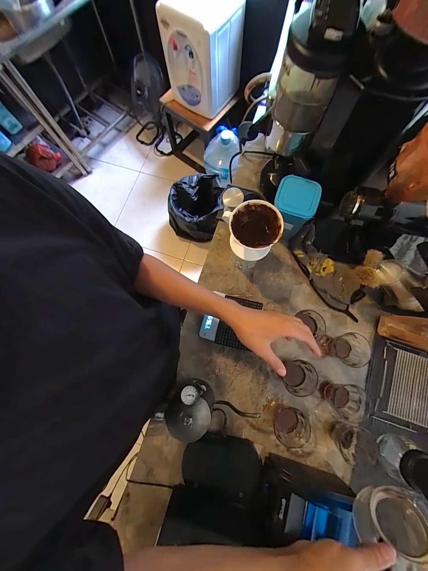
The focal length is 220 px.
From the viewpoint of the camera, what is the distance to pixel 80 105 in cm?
167.2

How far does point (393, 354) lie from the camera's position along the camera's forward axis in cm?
56.4

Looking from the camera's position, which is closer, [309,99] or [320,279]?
[309,99]

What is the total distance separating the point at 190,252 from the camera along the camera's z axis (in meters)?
1.67

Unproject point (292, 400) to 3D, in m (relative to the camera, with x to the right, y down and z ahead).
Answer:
(0.201, 0.295, 0.568)

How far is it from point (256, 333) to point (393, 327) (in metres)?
0.46

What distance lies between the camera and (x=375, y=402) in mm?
552

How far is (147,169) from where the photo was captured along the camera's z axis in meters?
1.74

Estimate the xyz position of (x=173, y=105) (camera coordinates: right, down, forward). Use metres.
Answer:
(-0.236, -1.053, 1.287)

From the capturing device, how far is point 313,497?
17.59 inches

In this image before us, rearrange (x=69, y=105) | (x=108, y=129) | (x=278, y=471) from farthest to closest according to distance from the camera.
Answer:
(x=108, y=129), (x=69, y=105), (x=278, y=471)

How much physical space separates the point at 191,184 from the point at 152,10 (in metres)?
0.72

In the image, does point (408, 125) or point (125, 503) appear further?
point (125, 503)

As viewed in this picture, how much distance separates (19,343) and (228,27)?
138.4 centimetres

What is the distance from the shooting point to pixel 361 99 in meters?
0.36

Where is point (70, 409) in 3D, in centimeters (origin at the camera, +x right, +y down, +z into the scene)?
(-12.6, 10.9, 19.4)

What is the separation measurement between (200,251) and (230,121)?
0.86 m

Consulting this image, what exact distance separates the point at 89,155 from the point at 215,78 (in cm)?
115.0

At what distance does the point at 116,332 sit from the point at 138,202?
1.71m

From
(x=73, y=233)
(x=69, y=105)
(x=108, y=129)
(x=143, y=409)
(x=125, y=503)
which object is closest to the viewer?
(x=73, y=233)

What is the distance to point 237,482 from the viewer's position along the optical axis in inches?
20.02

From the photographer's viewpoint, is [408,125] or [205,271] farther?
[205,271]

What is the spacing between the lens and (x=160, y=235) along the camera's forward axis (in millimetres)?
1690
